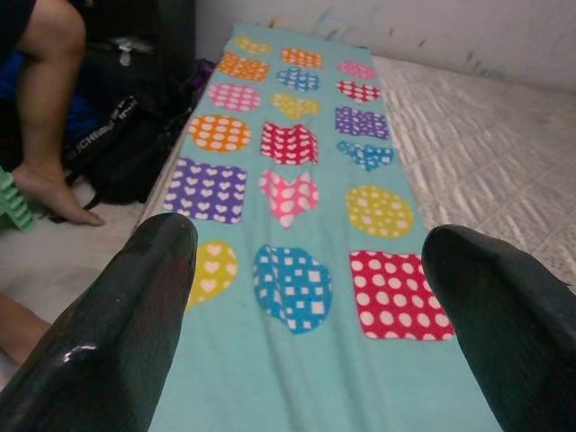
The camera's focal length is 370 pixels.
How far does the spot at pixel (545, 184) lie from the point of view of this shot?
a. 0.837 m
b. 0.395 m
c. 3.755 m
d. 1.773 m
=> a. 0.837 m
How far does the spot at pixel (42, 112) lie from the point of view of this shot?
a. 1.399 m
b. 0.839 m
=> b. 0.839 m
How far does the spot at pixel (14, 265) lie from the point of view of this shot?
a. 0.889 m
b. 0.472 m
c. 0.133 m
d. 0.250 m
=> a. 0.889 m
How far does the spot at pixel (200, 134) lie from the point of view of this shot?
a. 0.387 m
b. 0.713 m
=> b. 0.713 m
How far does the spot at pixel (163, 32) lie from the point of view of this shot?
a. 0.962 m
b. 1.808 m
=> a. 0.962 m
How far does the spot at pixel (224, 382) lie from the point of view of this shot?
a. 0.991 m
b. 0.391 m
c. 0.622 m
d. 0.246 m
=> b. 0.391 m
